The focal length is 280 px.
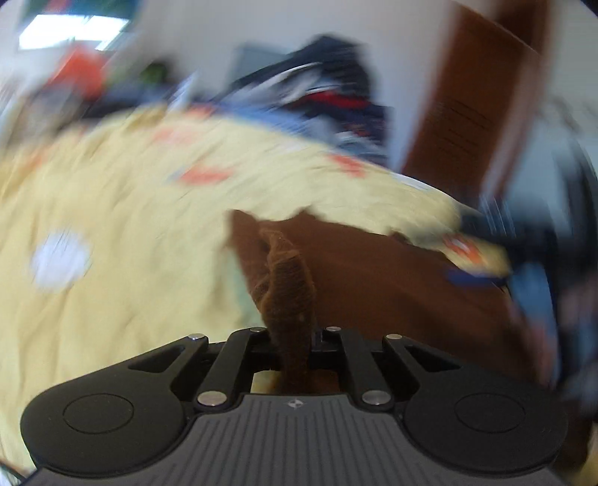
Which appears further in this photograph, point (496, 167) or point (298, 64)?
point (496, 167)

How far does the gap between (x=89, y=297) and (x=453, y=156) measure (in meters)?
2.77

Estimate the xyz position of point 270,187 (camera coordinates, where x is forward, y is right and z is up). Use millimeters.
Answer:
(393, -37, 90)

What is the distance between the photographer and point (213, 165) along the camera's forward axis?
1.335 feet

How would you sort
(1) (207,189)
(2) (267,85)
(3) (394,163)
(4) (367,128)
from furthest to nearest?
(3) (394,163)
(4) (367,128)
(2) (267,85)
(1) (207,189)

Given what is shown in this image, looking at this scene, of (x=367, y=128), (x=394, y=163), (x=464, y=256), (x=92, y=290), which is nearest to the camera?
(x=92, y=290)

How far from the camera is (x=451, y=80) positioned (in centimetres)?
187.0

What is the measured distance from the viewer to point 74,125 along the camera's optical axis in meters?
0.41

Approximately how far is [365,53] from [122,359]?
2615mm

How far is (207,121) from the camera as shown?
62.8 cm

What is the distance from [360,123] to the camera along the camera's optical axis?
6.281 ft

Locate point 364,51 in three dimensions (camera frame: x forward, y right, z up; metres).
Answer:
(1.920, 0.595, 1.711)

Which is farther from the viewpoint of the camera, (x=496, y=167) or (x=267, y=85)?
(x=496, y=167)

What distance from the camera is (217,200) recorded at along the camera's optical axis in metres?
0.32

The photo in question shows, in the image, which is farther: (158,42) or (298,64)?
(158,42)

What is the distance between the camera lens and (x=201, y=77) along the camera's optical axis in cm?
227.9

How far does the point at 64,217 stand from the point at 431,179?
268.6 centimetres

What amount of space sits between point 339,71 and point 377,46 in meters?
0.66

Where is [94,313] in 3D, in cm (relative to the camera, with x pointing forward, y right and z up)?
(15.1, -13.7, -4.3)

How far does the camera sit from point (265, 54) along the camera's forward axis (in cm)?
207.7

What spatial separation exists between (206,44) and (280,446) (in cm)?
302.4

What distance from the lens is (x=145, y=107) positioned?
513 mm

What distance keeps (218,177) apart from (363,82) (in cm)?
185.9
